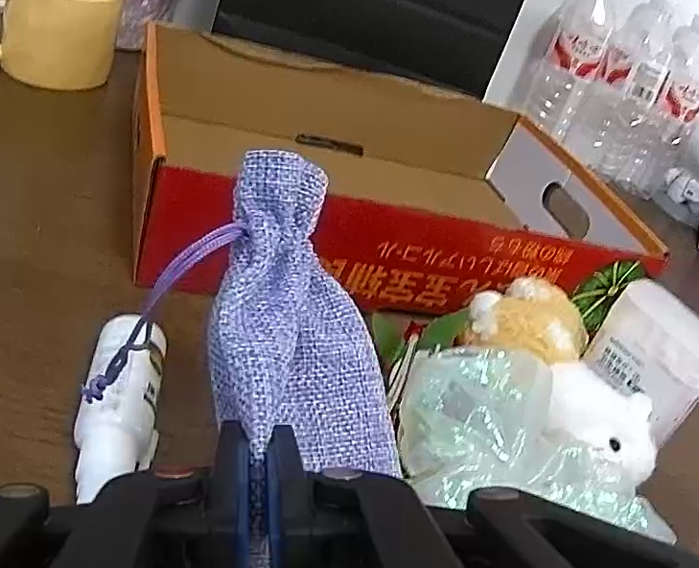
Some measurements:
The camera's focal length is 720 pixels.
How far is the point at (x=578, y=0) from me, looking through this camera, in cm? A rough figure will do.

~69 centimeters.

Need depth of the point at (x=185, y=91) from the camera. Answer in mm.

~516 millimeters.

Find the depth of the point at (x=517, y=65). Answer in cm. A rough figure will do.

~76 centimeters.

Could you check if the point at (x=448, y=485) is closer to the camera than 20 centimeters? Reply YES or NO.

NO.

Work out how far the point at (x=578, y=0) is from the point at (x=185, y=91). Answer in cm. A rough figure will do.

~43 centimeters.

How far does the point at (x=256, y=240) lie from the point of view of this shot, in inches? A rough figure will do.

~7 inches.

